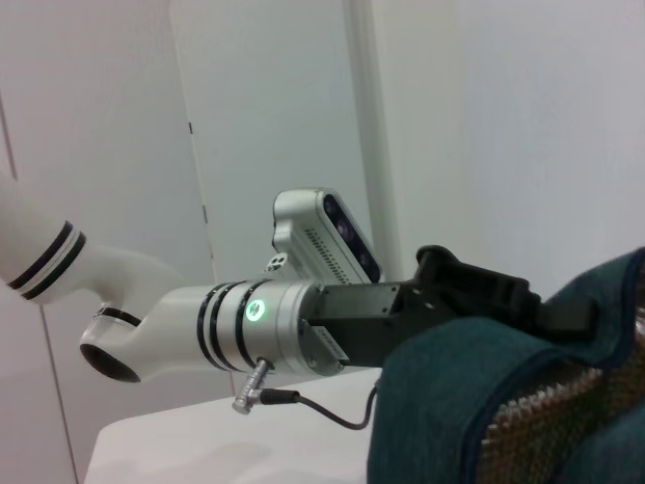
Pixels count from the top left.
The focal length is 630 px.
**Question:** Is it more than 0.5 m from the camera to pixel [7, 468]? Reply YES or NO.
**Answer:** YES.

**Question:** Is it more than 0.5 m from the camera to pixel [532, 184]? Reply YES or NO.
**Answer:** YES.

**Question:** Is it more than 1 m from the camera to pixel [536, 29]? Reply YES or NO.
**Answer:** NO.

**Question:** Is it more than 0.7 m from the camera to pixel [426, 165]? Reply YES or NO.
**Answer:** YES.

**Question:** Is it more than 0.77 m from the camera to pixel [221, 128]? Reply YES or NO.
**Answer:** YES.

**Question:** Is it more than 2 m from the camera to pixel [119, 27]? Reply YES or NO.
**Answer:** NO.

